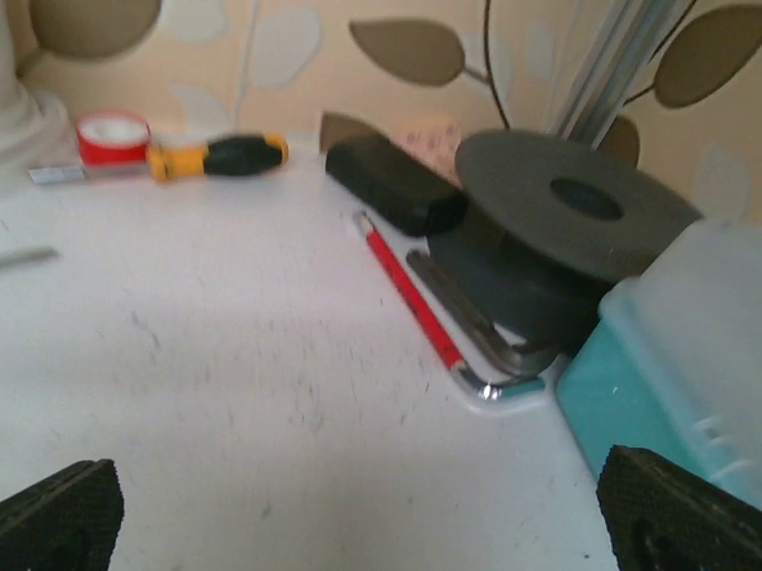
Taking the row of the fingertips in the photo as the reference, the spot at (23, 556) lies below it.
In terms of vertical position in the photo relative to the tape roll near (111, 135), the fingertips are further down.
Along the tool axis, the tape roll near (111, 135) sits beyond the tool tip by 31 centimetres.
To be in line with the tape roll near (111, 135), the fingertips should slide 18 centimetres to the left.
